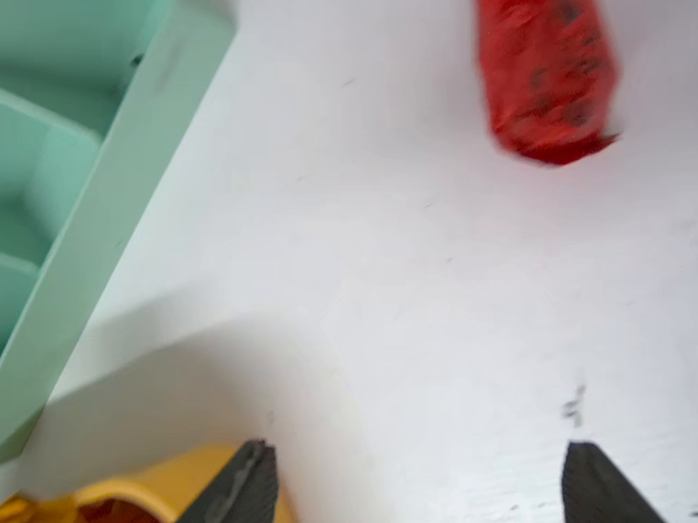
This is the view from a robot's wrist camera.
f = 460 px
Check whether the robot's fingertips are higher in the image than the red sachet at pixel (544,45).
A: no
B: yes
A
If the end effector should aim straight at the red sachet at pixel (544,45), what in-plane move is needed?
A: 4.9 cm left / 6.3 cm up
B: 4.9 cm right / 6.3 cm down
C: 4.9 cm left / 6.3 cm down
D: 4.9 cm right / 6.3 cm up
D
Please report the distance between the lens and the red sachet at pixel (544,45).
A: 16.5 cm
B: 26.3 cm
A
